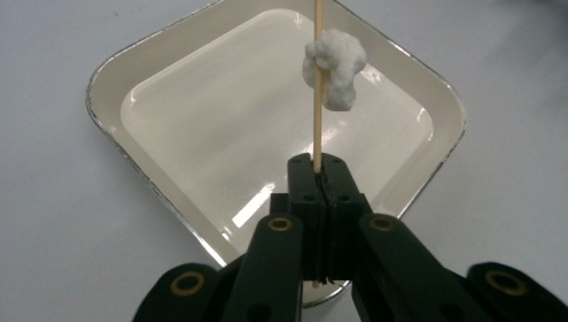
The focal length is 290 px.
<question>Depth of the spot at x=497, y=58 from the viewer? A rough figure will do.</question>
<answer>About 20 cm from the camera.</answer>
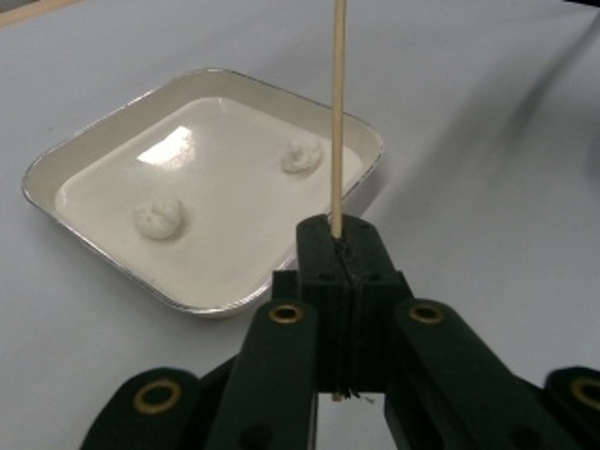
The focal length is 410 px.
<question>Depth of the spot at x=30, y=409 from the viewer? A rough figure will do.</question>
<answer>About 15 cm from the camera.</answer>
